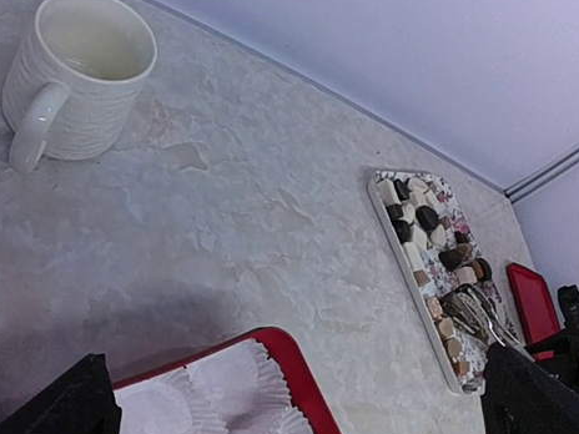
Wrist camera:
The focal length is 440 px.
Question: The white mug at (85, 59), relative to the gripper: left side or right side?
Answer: left

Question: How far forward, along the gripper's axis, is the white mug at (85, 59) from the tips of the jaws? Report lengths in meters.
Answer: 0.258 m

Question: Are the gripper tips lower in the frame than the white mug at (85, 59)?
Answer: yes

